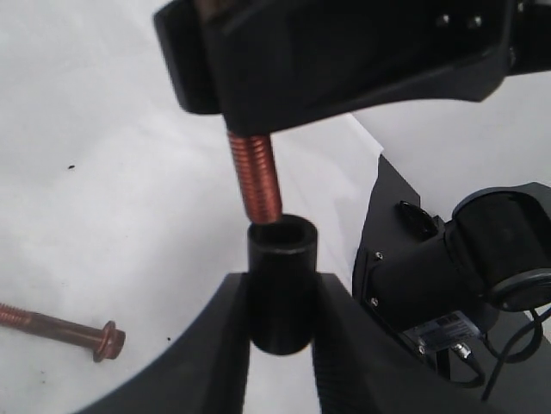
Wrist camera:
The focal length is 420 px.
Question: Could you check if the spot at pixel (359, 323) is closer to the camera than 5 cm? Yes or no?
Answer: no

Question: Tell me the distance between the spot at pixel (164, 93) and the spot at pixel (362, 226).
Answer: About 25.8 cm.

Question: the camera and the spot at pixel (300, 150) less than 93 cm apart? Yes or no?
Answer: yes

